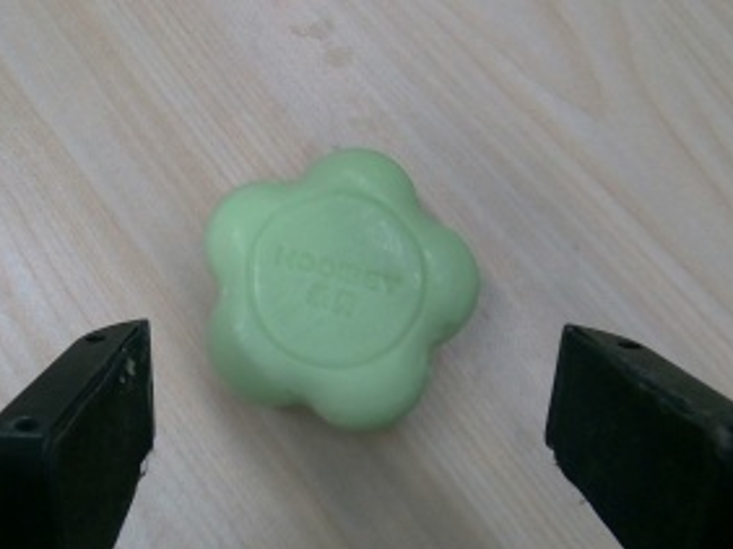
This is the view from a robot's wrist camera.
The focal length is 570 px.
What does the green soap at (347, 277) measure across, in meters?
0.057m.
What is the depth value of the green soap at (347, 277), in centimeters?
12.3cm.
